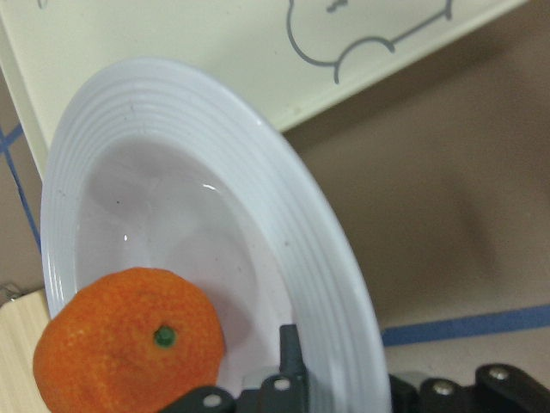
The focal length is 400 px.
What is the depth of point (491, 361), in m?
0.18
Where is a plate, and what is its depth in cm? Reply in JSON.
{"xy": [168, 175], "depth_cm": 18.1}
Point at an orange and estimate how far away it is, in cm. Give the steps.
Pixel: (136, 340)
Opposite edges: (39, 340), (223, 340)
Size in pixels = 223 − 39 = 184 px
Physical size ≈ 7.5 cm
Depth = focal length × physical size / size in pixels = 400 × 7.5 / 184 = 16.3 cm
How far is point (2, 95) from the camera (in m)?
0.37
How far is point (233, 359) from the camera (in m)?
0.19
